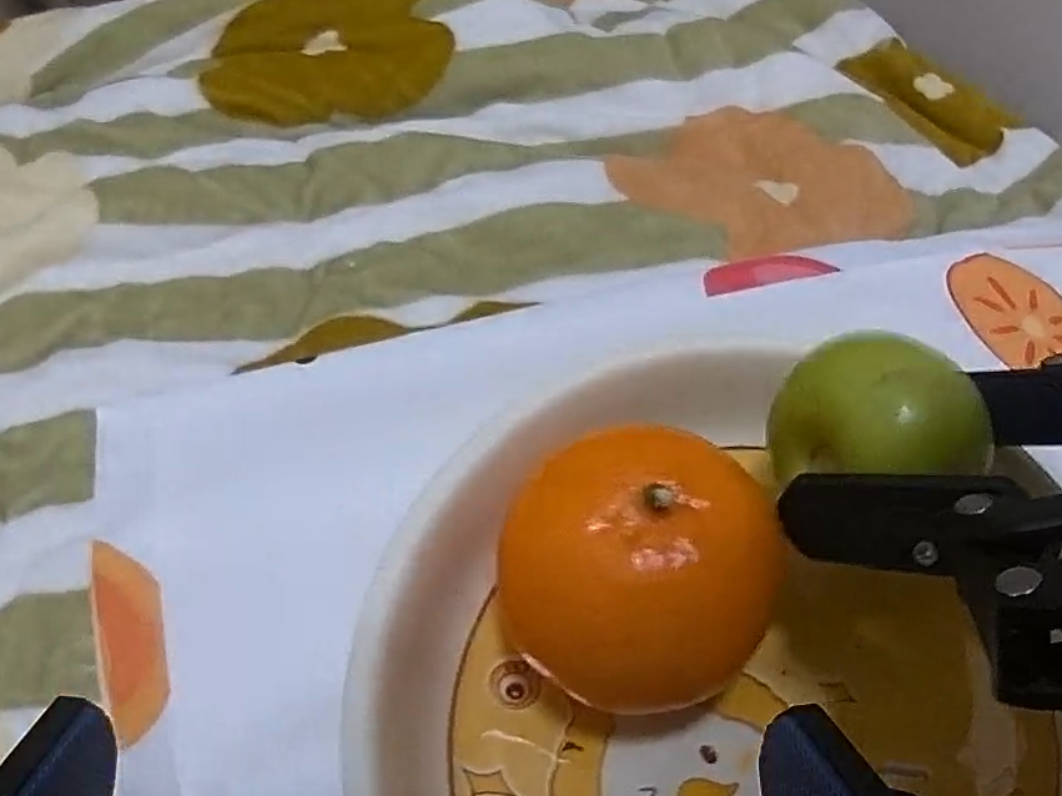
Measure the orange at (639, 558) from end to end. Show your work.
True span ≈ 5.7 cm
Opposite edges: (639, 426), (639, 713)
Span in the image = 713 - 426 = 287 px
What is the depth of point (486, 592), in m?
0.175
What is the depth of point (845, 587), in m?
0.179
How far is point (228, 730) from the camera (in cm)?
17.0
